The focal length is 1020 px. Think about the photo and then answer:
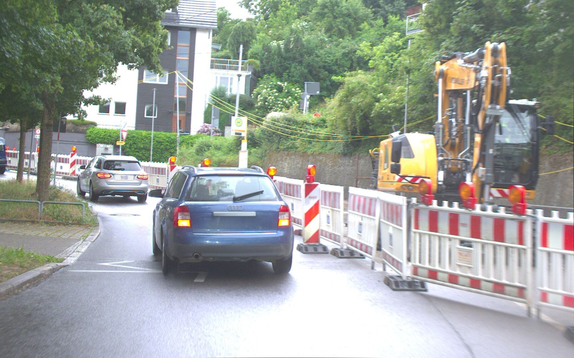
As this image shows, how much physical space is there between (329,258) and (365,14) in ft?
214

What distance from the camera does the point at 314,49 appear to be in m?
76.5

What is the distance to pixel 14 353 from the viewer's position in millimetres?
8078

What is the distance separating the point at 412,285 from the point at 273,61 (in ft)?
219

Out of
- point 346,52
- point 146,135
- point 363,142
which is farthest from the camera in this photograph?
point 346,52

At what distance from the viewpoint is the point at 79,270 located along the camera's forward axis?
45.6 ft

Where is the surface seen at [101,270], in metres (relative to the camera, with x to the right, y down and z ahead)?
(-2.51, 1.29, 13.99)

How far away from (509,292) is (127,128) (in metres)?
60.7

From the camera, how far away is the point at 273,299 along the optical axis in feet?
38.3

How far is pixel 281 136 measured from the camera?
161 ft

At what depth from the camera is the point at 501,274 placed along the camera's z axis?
11.0 m

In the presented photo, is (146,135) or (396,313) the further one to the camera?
(146,135)

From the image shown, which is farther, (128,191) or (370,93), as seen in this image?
(370,93)

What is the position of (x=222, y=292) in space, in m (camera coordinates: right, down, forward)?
(-0.74, 1.37, 12.05)

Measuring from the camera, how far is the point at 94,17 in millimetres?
22792

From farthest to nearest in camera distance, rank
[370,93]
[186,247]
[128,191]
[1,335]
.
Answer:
[370,93], [128,191], [186,247], [1,335]

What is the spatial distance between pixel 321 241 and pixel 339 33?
63.7 metres

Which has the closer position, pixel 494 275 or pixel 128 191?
pixel 494 275

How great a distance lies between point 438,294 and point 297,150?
1390 inches

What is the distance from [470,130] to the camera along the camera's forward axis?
20193mm

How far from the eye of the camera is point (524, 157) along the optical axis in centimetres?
1924

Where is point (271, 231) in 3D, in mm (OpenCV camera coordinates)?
(-172, 686, 12459)

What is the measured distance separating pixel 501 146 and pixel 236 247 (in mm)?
6276
